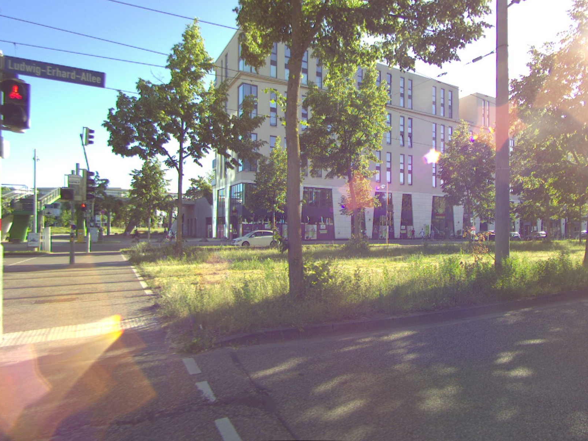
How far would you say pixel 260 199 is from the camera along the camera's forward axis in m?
31.1

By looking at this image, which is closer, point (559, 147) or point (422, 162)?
point (559, 147)

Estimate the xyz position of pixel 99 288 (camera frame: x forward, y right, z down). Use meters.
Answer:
(7.68, -4.06, 1.37)

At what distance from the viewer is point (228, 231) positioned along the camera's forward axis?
158 ft

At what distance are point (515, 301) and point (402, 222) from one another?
51252 mm

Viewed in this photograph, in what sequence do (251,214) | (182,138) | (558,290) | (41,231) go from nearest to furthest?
1. (558,290)
2. (182,138)
3. (41,231)
4. (251,214)

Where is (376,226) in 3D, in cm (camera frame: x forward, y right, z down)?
(4884, 1125, 85)

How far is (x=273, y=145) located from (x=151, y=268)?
22.3 meters

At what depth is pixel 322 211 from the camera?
49.2m

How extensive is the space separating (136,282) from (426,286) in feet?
20.8

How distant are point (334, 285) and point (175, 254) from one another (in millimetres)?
10760

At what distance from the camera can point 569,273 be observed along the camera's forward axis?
779 centimetres

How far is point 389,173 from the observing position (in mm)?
54845

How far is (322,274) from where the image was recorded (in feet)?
19.7

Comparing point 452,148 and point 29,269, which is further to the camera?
point 452,148

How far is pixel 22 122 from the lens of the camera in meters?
4.67

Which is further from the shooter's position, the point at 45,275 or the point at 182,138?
the point at 182,138

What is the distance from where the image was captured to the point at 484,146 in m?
24.5

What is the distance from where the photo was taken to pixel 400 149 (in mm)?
55859

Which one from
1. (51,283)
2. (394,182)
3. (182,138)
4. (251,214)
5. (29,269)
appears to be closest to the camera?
(51,283)

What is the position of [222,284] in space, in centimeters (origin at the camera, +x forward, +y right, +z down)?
(768, -151, 129)

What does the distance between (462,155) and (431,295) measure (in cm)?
2099

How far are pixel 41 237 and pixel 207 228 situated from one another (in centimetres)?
3250
